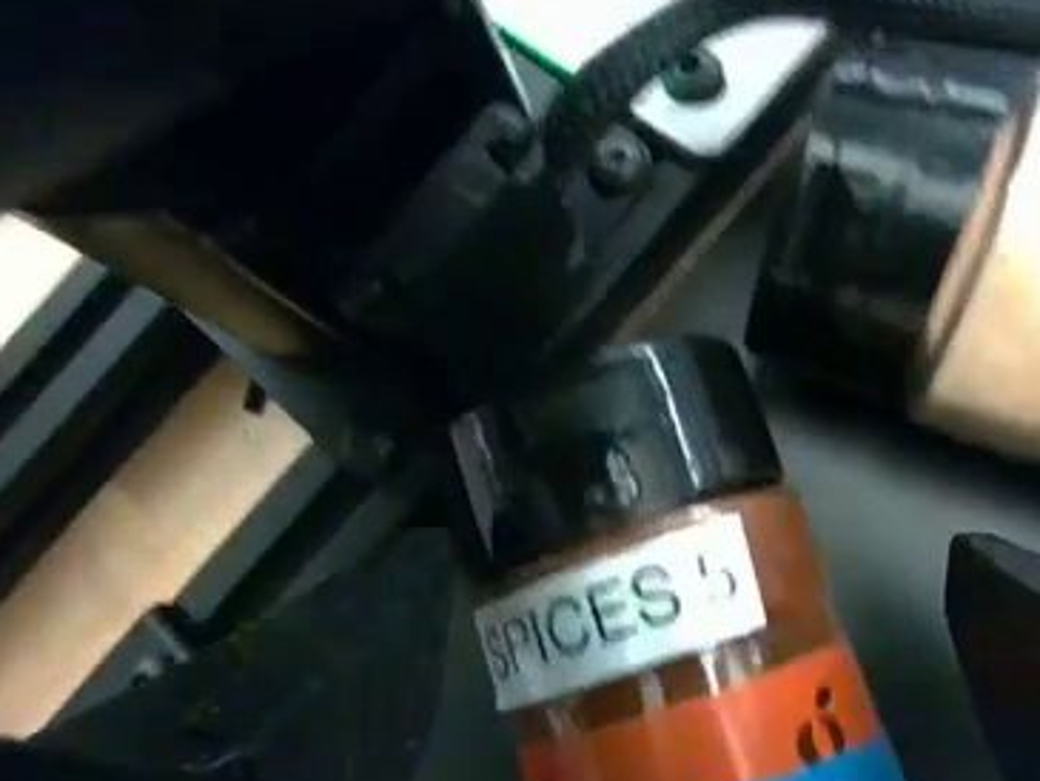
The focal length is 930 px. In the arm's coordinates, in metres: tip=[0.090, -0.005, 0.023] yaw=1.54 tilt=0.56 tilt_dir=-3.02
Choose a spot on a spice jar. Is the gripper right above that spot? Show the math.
Spice jar: at (682, 691)
Spot straight below the gripper: (677, 573)
Gap right in the image ≈ -0.001 m
Gap up in the image ≈ -0.013 m
Image right, in the arm's axes = (cos(yaw), sin(yaw)) = (cos(1.54), sin(1.54)) = (0.031, 1.000)
Image up, in the arm's axes = (-sin(yaw), cos(yaw)) = (-1.000, 0.031)
Move = gap right × image right + gap up × image up = -0.001 × (0.031, 1.000) + (-0.013) × (-1.000, 0.031) = (0.013, -0.001) m
Target = tip + move = (0.090, -0.005) + (0.013, -0.001) = (0.103, -0.006) m
Length of the move = √(0.013² + (-0.001)²) = 0.013 m
Lined up (within 0.02 m)? 0.013 < 0.02, so yes
